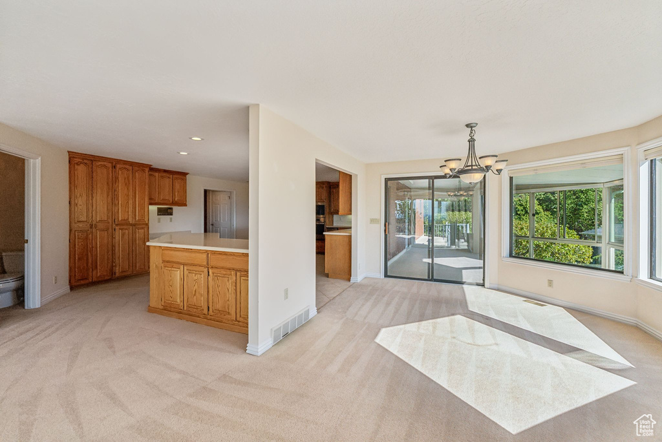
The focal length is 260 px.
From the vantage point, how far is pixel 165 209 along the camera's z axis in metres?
6.34

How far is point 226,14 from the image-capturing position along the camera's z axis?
4.45 ft

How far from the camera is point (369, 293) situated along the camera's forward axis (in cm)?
435

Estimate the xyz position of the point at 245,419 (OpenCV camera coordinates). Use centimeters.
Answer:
(-56, 129, 170)

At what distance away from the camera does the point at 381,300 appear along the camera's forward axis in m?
4.00

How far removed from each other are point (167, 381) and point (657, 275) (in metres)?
5.19

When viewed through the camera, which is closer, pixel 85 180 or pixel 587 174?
pixel 587 174

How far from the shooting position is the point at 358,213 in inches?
202

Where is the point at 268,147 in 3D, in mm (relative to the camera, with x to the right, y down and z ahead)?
(-615, -723, 2572)

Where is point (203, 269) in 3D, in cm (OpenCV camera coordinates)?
(-153, 59, 314)

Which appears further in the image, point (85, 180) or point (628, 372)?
point (85, 180)

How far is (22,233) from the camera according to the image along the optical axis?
4500 millimetres

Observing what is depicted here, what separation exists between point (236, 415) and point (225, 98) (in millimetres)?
2491

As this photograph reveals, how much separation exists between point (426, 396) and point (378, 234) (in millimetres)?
3610

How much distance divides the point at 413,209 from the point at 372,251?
121cm

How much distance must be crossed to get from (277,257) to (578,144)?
4353mm

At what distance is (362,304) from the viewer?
3857 mm

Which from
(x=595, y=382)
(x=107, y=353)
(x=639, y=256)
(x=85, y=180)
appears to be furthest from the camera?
(x=85, y=180)

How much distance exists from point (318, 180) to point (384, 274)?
12.3 feet

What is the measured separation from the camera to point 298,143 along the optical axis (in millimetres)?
3109

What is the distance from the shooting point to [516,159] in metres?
4.32

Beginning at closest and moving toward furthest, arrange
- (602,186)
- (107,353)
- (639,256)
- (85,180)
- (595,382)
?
(595,382), (107,353), (639,256), (602,186), (85,180)

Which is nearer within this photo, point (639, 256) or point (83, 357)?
point (83, 357)
